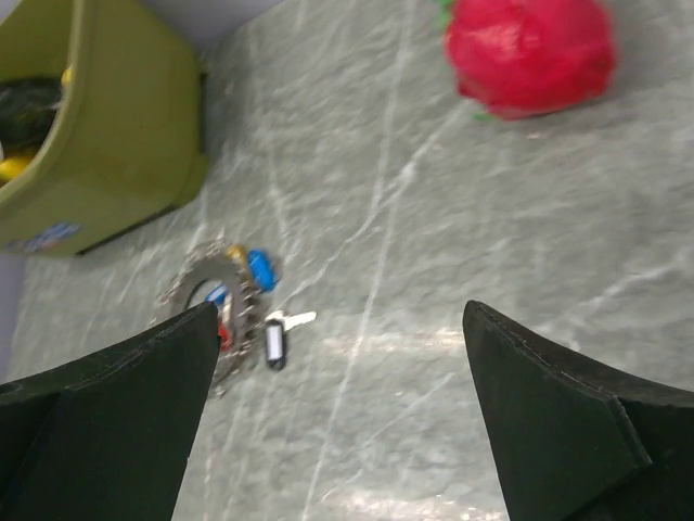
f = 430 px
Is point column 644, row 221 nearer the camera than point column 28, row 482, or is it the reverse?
Point column 28, row 482.
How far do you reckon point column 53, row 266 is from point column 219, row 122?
Roughly 405 millimeters.
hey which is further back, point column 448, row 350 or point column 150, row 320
Point column 150, row 320.
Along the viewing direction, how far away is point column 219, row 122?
Roughly 526 millimeters.
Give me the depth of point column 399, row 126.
Roughly 380 millimeters.
